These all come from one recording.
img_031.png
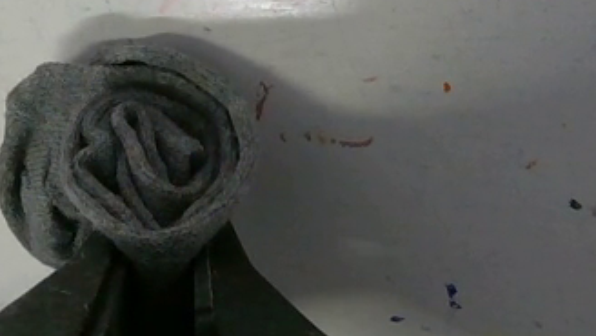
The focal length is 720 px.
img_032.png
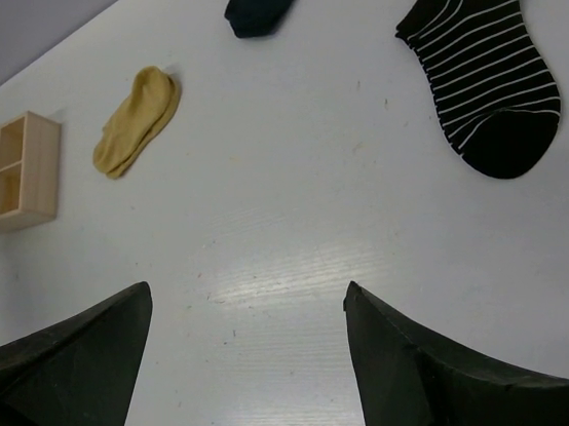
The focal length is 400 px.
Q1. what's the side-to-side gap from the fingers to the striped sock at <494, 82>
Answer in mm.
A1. I'd say 192 mm to the right.

